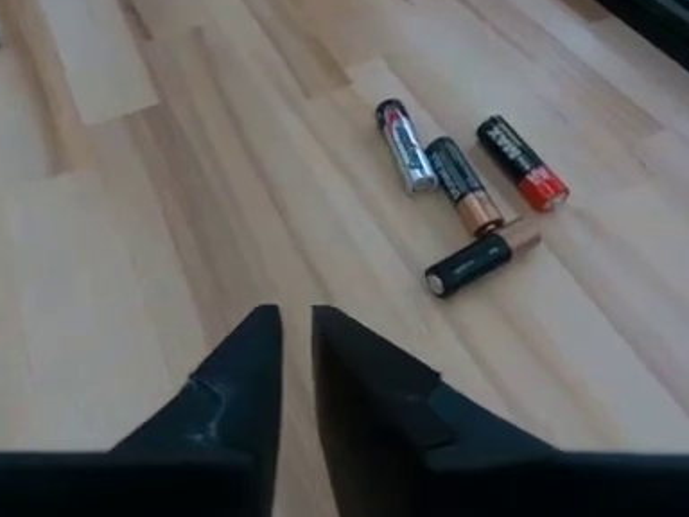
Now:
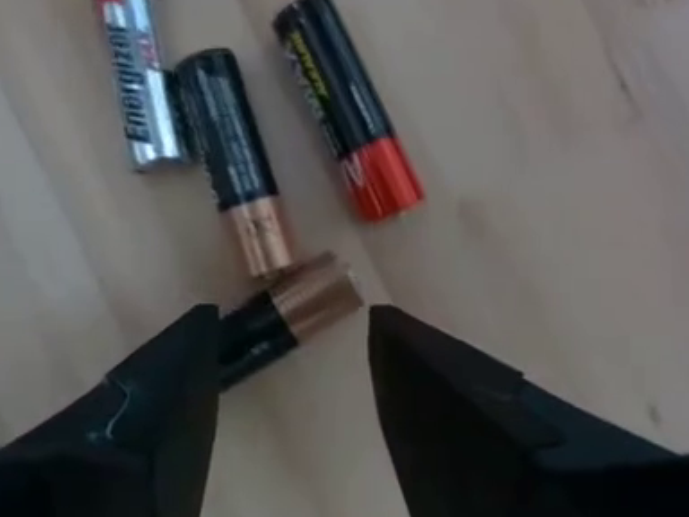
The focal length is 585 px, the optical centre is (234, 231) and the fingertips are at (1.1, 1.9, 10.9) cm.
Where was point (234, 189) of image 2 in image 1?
[468, 185]
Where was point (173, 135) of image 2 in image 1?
[430, 169]
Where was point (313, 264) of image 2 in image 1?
[514, 221]
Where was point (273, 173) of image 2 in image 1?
[482, 185]
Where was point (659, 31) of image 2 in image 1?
[655, 145]
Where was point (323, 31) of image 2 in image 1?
[502, 129]
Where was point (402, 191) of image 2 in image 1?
[557, 186]
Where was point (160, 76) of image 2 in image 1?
[421, 150]
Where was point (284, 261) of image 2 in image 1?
[497, 217]
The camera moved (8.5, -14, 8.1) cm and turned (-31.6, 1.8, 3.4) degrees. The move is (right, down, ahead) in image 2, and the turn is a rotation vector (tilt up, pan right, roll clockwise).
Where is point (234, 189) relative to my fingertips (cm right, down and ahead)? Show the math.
Match in image 1: (468, 185)
Lens distortion: small
Without the rotation = (468, 185) rotated by (31.6, -1.8, -3.4) degrees = (485, -210)
Parallax in y = -210 - 189 = -399 px
Pixels from centre = -210 - 231 = -441 px
Depth = (focal length · move down - pixels from centre · move ahead) / parallax = (585 · (-14) - (-441) · 8.1) / (-399) = (-8190 - (-3572.1)) / (-399) = -4617.9 / (-399) = 11.6 cm
Right of the camera = (x - centre x) · depth / focal length = (234 - 234) · 11.6 / 585 = 0.0 cm
Down from the camera = (y - centre y) · depth / focal length = (189 - 231) · 11.6 / 585 = -0.8 cm
Offset = (right, down, depth) - fingertips = (0.0, -0.8, 11.6) - (1.1, 1.9, 10.9) = (-1.1, -2.7, 0.7) cm
Would closing now pinch that exact spot? no
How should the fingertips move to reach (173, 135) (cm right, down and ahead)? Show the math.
Match in image 1: (430, 169)
Lens distortion: small
Without the rotation = (430, 169) rotated by (31.6, -1.8, -3.4) degrees = (441, -233)
Parallax in y = -233 - 135 = -368 px
Pixels from centre = -233 - 231 = -464 px
Depth = (focal length · move down - pixels from centre · move ahead) / parallax = (585 · (-14) - (-464) · 8.1) / (-368) = (-8190 - (-3758.4)) / (-368) = -4431.6 / (-368) = 12.0 cm
Right of the camera = (x - centre x) · depth / focal length = (173 - 234) · 12.0 / 585 = -1.3 cm
Down from the camera = (y - centre y) · depth / focal length = (135 - 231) · 12.0 / 585 = -2.0 cm
Offset = (right, down, depth) - fingertips = (-1.3, -2.0, 12.0) - (1.1, 1.9, 10.9) = (-2.4, -3.9, 1.1) cm
Would closing now pinch that exact spot? no
